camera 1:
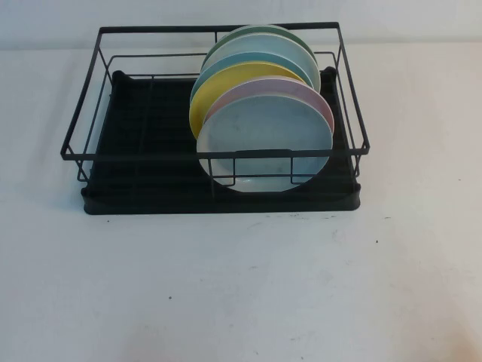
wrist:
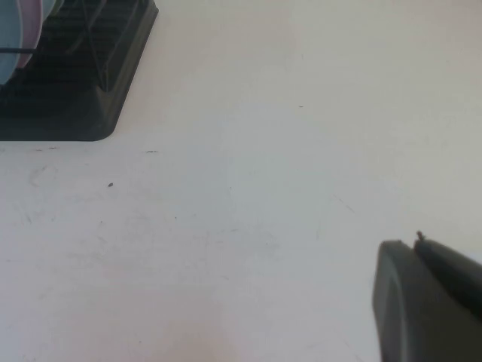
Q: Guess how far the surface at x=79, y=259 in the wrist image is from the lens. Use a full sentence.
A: The surface at x=79, y=259 in the wrist image has a depth from the camera of 28.5 cm.
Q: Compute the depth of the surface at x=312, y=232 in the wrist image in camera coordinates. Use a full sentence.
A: The surface at x=312, y=232 in the wrist image appears at a camera distance of 29.9 cm.
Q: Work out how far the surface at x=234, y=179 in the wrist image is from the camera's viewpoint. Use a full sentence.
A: The estimated depth of the surface at x=234, y=179 in the wrist image from the camera is 34.2 cm.
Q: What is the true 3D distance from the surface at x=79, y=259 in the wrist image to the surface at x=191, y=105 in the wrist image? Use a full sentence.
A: The actual distance between the surface at x=79, y=259 in the wrist image and the surface at x=191, y=105 in the wrist image is close to 19.2 cm.
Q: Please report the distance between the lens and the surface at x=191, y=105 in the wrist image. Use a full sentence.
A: The image puts the surface at x=191, y=105 in the wrist image at a depth of 42.4 cm.
